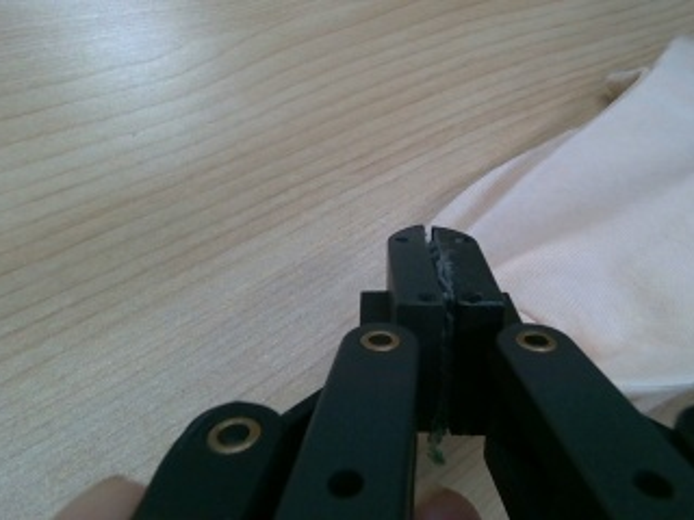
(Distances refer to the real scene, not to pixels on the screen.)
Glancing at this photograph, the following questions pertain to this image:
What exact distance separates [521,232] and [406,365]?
2.99 inches

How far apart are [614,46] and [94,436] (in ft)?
0.793

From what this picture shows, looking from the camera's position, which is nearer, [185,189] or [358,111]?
[185,189]

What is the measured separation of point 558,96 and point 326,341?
137mm

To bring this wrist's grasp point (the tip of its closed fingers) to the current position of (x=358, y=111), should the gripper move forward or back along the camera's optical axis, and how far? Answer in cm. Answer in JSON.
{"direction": "forward", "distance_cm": 4.2}

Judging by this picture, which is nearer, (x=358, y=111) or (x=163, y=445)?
(x=163, y=445)

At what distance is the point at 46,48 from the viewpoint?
0.147m

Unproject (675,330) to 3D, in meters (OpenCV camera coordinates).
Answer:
(0.086, 0.018, 0.116)

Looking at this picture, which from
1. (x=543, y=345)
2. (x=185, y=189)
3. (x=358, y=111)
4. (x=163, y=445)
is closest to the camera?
(x=543, y=345)

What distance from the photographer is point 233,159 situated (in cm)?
13.7

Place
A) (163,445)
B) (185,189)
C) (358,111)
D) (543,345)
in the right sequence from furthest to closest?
(358,111) > (185,189) > (163,445) > (543,345)

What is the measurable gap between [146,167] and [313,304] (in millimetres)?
59

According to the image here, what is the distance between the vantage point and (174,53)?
0.155 m

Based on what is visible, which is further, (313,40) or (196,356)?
(313,40)

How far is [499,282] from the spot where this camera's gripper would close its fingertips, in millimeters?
20

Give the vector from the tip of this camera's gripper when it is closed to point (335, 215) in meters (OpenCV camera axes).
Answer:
(-0.021, -0.020, 0.020)

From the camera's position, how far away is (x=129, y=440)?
0.096m

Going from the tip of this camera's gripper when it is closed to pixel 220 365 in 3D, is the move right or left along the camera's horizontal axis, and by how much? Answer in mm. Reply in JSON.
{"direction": "left", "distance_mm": 46}

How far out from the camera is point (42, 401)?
3.85 inches

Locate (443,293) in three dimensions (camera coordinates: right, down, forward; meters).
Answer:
(0.017, 0.006, 0.082)

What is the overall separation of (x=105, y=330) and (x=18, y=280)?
0.023 meters

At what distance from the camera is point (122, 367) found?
10.3 centimetres

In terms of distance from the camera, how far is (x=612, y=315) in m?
0.116

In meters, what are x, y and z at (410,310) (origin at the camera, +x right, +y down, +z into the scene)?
(0.011, 0.009, 0.079)

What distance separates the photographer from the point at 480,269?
0.287 feet

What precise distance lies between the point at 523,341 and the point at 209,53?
0.139 metres

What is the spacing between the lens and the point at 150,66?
0.150 meters
